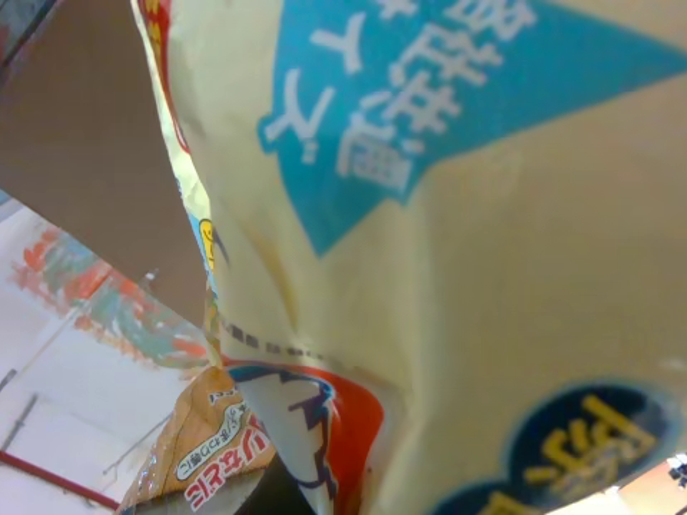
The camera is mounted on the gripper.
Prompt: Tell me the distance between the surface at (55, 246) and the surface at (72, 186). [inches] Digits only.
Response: 68.4

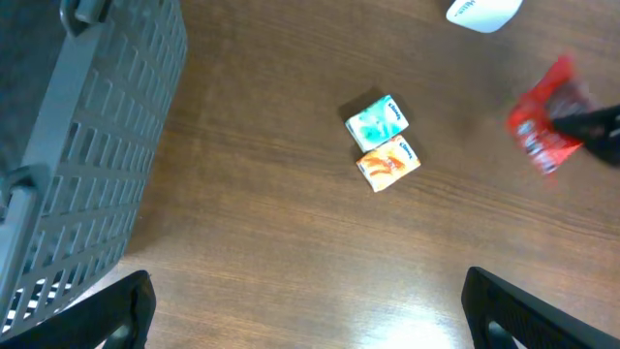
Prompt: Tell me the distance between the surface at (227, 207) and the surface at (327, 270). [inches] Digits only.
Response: 6.7

